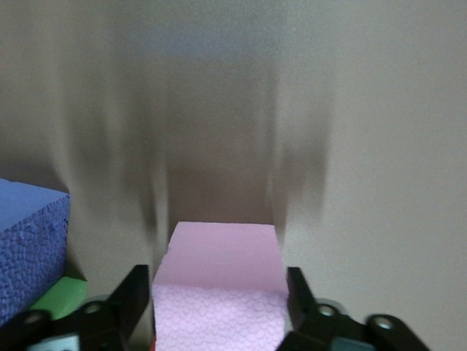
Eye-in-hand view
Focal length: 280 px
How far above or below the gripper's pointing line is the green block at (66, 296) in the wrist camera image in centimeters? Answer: 1.1 down
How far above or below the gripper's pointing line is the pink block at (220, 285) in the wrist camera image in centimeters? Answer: 2.2 up
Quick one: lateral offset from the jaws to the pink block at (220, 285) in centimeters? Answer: 0.4 right
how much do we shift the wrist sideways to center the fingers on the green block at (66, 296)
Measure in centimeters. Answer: 9.5 left
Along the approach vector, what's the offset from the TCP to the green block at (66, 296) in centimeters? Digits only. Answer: 0.8
